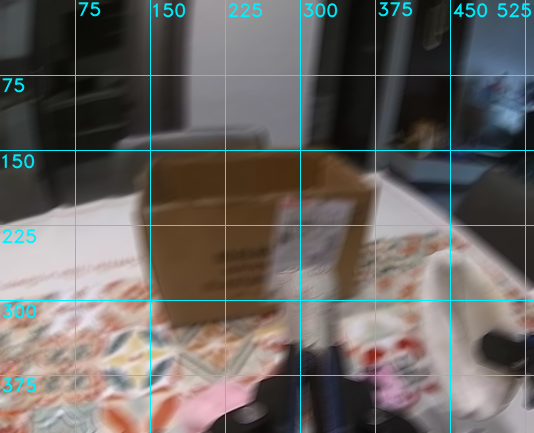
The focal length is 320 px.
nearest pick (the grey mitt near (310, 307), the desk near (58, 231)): grey mitt
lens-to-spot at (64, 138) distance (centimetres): 285.4
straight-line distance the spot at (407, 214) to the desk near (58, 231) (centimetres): 70.3
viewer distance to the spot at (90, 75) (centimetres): 295.1
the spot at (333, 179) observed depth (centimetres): 40.8
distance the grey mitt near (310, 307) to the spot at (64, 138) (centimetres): 363.9
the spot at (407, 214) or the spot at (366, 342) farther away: spot at (407, 214)
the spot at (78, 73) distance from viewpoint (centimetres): 289.8
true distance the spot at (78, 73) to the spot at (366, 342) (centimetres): 391.2
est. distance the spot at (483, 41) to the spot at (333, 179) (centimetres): 317.0
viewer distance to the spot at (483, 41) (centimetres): 222.9
